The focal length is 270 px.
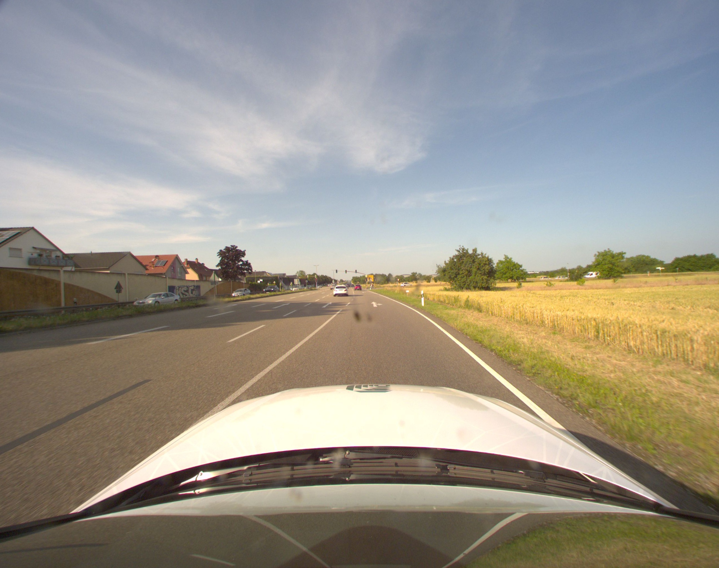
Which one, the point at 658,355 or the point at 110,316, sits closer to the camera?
the point at 658,355

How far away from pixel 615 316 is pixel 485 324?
3.47 meters

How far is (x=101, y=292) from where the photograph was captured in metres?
24.6

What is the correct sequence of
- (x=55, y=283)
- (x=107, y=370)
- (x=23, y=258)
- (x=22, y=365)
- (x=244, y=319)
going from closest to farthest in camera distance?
(x=107, y=370) → (x=22, y=365) → (x=244, y=319) → (x=55, y=283) → (x=23, y=258)

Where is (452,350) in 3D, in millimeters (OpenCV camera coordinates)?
(1987, 1521, 6086)

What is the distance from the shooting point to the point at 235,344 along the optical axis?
7108 mm

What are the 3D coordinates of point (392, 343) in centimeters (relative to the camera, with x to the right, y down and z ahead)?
(73, 155, 696)

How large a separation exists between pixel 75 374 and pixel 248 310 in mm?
11882

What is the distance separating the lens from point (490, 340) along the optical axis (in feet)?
23.7

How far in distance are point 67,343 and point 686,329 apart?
48.0 feet

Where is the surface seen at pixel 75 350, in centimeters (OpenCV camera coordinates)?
(-680, 159, 632)

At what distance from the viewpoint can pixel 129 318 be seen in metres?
12.9

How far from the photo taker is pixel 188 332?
8958 millimetres

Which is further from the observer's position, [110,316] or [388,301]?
[388,301]

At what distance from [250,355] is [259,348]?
0.68m

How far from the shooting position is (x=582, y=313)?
8.37 meters

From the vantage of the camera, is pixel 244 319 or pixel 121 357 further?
pixel 244 319

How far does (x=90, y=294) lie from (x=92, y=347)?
954 inches

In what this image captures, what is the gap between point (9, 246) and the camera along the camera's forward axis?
1376 inches

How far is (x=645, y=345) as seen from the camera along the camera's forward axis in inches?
234

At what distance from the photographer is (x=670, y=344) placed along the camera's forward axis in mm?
5621

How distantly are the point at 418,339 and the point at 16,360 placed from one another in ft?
28.9

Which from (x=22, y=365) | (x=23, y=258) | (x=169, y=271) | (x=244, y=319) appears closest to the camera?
(x=22, y=365)
